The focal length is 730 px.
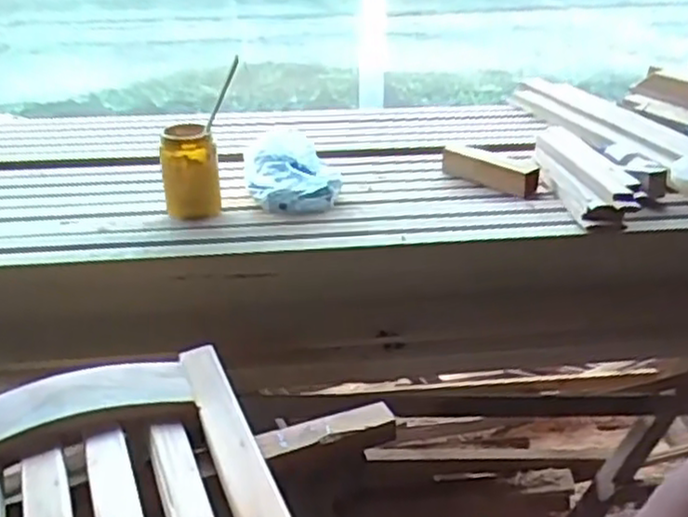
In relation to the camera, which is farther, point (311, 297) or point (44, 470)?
point (311, 297)

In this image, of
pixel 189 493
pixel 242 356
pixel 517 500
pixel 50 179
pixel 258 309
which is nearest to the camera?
pixel 189 493

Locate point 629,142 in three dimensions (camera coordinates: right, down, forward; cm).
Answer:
(53.4, -21.6, 135.6)

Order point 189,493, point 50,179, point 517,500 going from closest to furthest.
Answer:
point 189,493
point 50,179
point 517,500

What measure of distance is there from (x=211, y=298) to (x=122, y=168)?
0.420 meters

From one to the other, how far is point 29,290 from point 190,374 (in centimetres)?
34.4

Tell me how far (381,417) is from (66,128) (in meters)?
1.023

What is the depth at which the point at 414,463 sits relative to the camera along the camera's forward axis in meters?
1.487

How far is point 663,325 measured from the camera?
3.701 feet

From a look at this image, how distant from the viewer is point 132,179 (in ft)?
4.468

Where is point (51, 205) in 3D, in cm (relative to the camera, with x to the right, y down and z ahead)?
(-50.7, -9.3, 125.8)

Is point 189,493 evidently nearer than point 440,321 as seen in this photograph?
Yes

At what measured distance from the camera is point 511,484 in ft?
4.918

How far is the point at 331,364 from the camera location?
106.1 cm

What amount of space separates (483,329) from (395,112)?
678 mm

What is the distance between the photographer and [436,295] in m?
1.115

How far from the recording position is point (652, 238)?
1.166m

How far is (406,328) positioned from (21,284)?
0.583 m

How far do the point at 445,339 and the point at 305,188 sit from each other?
343 mm

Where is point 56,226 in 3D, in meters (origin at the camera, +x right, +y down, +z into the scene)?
(-0.470, -0.052, 1.187)

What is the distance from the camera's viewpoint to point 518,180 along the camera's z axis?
1.309 meters

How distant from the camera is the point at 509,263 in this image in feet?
3.716

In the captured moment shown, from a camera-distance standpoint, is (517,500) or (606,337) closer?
(606,337)
